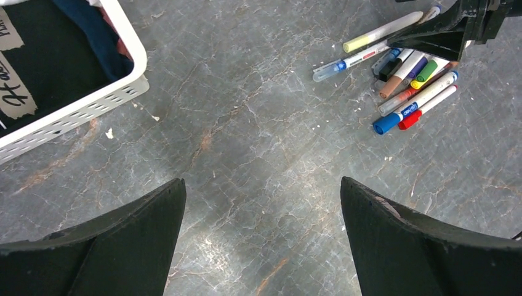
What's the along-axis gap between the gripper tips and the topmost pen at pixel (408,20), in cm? 26.3 cm ahead.
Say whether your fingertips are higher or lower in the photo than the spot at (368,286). The fingertips are higher in the photo.
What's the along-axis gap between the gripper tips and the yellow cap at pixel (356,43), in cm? 22.4 cm ahead.
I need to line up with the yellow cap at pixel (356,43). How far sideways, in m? Estimate: 0.115 m right.
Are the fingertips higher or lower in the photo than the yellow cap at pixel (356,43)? In the photo, the fingertips appear lower than the yellow cap at pixel (356,43).
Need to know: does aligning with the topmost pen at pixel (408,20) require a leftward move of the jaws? No.
